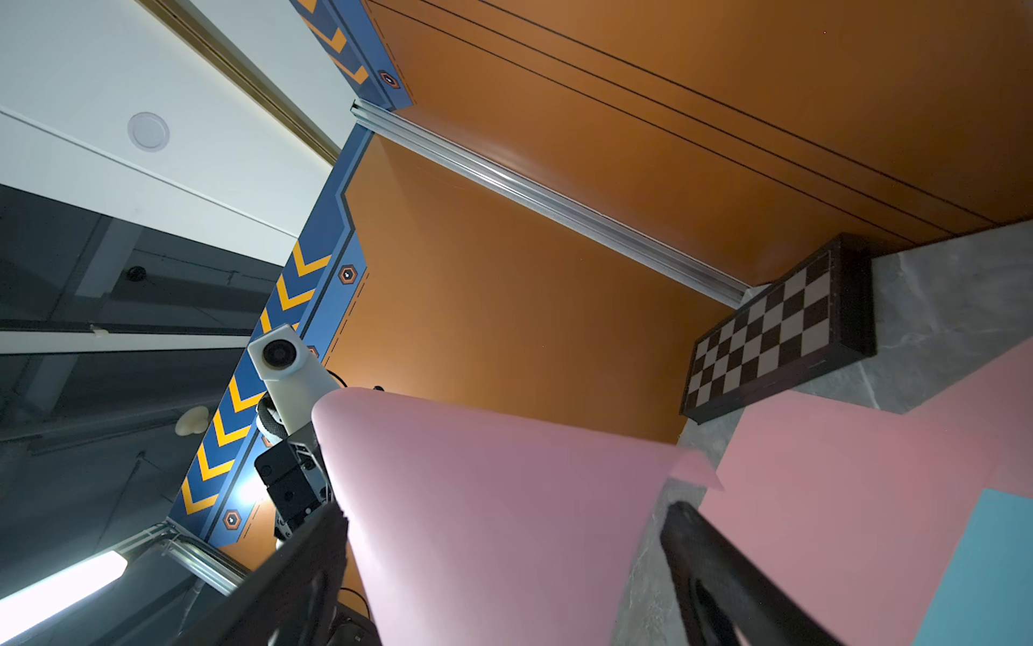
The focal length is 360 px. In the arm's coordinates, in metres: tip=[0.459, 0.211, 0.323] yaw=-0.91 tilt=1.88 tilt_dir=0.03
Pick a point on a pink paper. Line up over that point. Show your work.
Pink paper: at (844, 505)
Where the gripper would land: below the picture
Offset right in the picture ~ 0.106 m
Offset up in the picture ~ 0.272 m
Picture right, in the arm's axes = (cos(yaw), sin(yaw)) = (cos(-0.91), sin(-0.91)) = (0.614, -0.790)
Picture up, in the arm's axes = (-sin(yaw), cos(yaw)) = (0.790, 0.614)
Move = offset right * picture right + offset up * picture up = 0.106 * (0.614, -0.790) + 0.272 * (0.790, 0.614) = (0.280, 0.083) m
Target = tip + move = (0.459, 0.211) + (0.280, 0.083) = (0.739, 0.294) m
Length of the move = sqrt(0.280**2 + 0.083**2) = 0.292 m
Lined up to begin with (within 0.02 m)? 0.292 >= 0.02, so no
